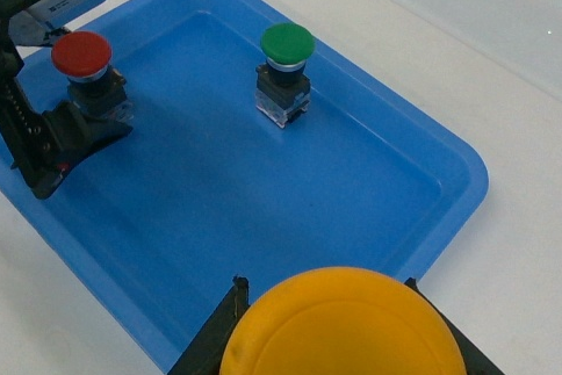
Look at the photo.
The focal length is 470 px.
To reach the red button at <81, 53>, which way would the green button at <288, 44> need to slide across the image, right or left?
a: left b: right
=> a
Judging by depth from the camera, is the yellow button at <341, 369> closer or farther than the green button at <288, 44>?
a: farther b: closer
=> b
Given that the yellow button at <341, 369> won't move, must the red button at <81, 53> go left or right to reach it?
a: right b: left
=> a
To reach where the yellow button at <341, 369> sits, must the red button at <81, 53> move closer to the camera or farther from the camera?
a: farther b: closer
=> b
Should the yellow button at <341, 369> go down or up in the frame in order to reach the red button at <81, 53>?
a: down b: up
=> b
